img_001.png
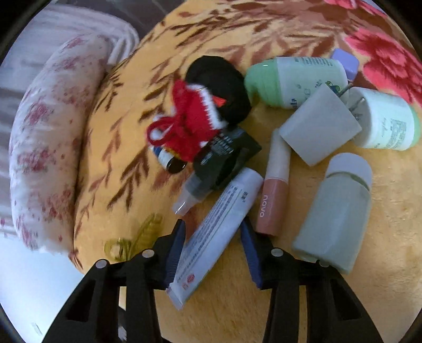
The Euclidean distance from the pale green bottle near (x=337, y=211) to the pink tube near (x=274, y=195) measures four centimetres.
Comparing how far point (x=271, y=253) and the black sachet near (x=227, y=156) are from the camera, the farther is the black sachet near (x=227, y=156).
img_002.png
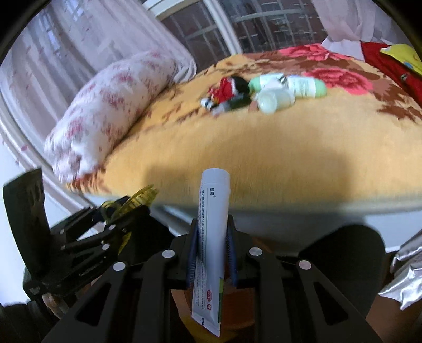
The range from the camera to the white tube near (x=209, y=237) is ten centimetres.
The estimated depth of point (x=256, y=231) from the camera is thirty-four centimetres.
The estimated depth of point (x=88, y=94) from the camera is thirty-six centimetres.
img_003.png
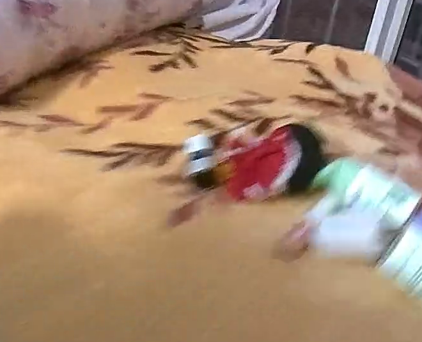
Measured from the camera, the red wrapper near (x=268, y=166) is thirty-two centimetres away.
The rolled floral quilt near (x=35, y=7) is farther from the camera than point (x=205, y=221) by fourteen centimetres.
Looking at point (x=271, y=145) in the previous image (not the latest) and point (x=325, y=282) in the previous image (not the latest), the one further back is point (x=271, y=145) in the previous image (not the latest).
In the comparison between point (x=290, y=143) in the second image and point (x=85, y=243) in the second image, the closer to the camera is point (x=85, y=243) in the second image.
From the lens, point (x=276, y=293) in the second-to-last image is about five centimetres away.
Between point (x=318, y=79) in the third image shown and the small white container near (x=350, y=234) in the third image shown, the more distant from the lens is point (x=318, y=79) in the third image shown.
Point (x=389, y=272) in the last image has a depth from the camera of twenty-six centimetres.
